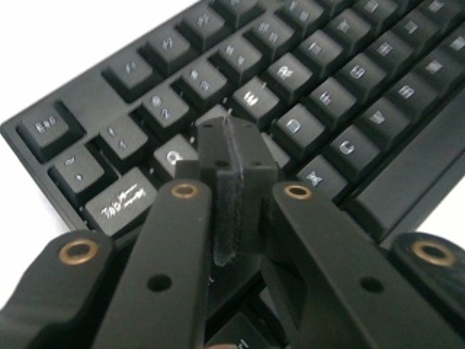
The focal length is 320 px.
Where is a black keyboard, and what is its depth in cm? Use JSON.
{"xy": [365, 82], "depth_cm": 12.4}
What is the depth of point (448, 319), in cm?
5.1
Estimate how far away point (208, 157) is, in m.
0.086
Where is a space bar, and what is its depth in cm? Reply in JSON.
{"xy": [433, 149], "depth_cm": 11.8}
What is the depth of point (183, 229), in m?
0.066
